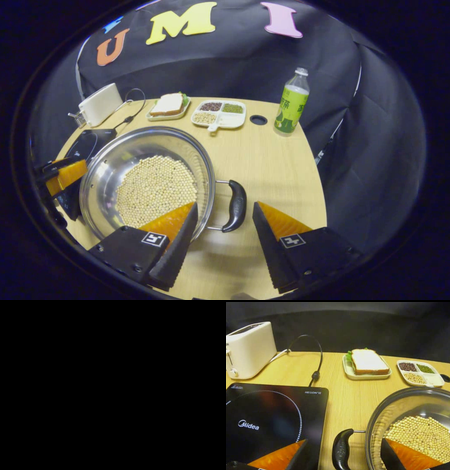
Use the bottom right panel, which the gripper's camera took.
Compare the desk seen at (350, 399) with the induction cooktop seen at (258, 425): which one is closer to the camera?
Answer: induction cooktop
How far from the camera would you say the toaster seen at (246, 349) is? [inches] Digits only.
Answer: 13.2
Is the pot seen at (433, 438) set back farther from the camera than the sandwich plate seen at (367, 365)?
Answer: No
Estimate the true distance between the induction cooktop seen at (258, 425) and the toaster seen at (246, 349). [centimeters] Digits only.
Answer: 27.1
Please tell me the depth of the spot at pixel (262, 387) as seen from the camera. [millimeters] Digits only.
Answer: 285
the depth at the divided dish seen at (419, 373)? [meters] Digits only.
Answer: 0.391
